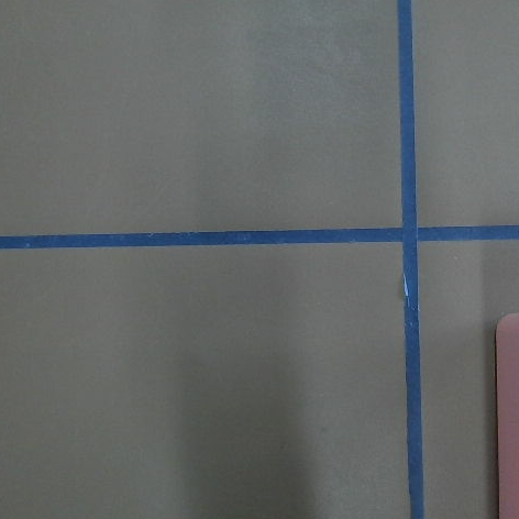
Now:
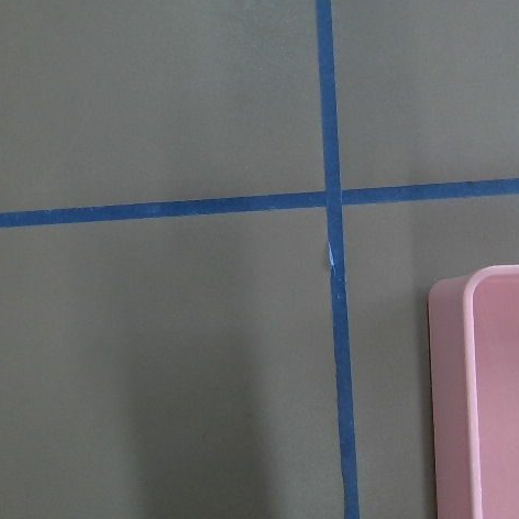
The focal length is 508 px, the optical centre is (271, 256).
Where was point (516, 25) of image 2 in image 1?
out of view
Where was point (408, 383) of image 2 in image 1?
[474, 409]
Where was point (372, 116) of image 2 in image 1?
[447, 161]
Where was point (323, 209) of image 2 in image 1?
[400, 244]
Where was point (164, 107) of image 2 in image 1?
[258, 146]
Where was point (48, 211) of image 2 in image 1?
[150, 235]
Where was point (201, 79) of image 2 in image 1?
[293, 123]
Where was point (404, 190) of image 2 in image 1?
[475, 230]
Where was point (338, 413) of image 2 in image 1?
[407, 434]
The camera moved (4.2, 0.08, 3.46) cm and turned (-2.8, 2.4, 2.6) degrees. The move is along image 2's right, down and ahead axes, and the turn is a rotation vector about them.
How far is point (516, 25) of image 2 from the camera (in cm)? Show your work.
In image 1: out of view, so can't triangulate
Depth ≈ 32.8 cm
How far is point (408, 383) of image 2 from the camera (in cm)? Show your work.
In image 1: (474, 409)
Lens distortion: small
Without the rotation = (474, 409) rotated by (2.8, -2.4, -2.6) degrees = (453, 372)
Disparity in x = 453 - 408 = 45 px
Pixels from centre = 453 - 271 = 182 px
Depth = (focal length × move right - pixels from centre × move ahead) / disparity = (508 × 4.2 - 182 × 3.46) / 45 = (2133.6 - 629.72) / 45 = 1503.88 / 45 = 33.4 cm
